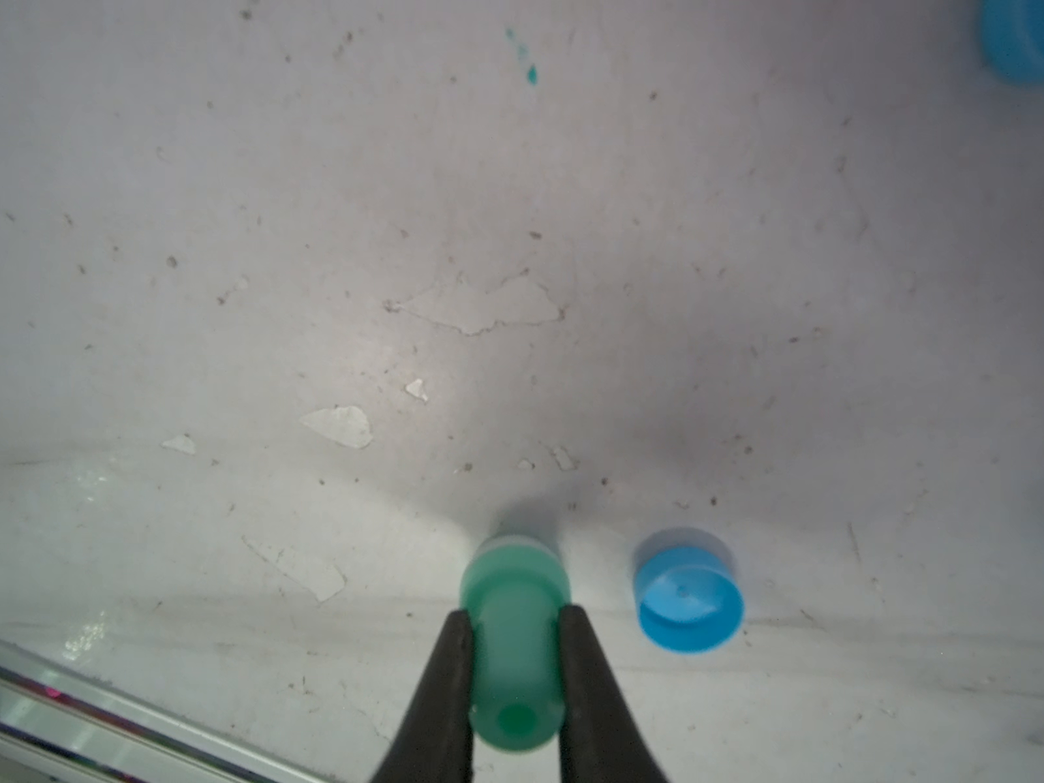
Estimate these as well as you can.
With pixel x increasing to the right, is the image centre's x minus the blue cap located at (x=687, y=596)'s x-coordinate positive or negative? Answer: negative
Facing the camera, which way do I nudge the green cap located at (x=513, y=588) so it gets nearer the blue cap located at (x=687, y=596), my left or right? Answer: left
